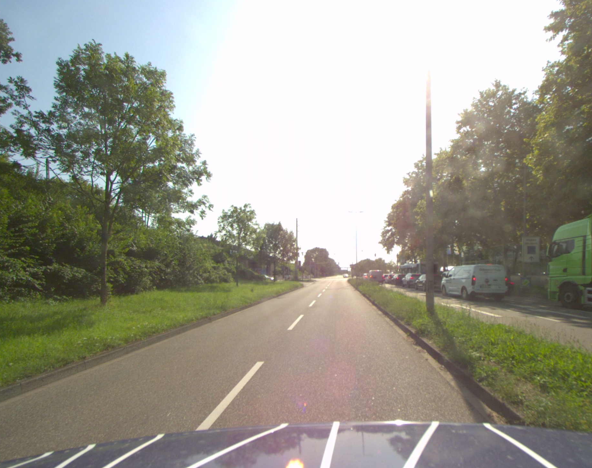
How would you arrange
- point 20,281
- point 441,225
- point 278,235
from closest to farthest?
point 20,281
point 441,225
point 278,235

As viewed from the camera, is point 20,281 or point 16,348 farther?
point 20,281

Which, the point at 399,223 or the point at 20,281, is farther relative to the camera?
the point at 399,223

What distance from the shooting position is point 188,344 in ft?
24.7

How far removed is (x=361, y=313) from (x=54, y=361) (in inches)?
350

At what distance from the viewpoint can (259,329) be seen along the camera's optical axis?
8.95m

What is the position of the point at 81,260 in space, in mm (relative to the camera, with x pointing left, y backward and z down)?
(9677, -14978, 1359)

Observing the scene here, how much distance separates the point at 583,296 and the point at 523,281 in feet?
35.4

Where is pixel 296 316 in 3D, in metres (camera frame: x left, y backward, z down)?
(-0.08, -11.31, 3.26)

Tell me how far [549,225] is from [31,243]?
3045 centimetres

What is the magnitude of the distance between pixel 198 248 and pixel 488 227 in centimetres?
2447

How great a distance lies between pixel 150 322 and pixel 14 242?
6.02 m

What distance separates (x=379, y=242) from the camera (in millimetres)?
56263

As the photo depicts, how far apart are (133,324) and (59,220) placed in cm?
745

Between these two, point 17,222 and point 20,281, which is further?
point 17,222

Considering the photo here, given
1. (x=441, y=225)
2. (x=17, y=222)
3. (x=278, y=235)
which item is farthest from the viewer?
(x=278, y=235)

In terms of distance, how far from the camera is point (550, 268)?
11951mm

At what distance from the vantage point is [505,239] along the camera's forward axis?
76.3 feet

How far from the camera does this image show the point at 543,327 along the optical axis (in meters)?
7.23

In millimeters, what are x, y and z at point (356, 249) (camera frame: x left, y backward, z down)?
(-8902, -40806, 2292)

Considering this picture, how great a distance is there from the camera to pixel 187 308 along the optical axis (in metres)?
13.5

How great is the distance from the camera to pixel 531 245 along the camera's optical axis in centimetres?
1920

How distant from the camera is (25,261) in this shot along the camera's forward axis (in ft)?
42.5
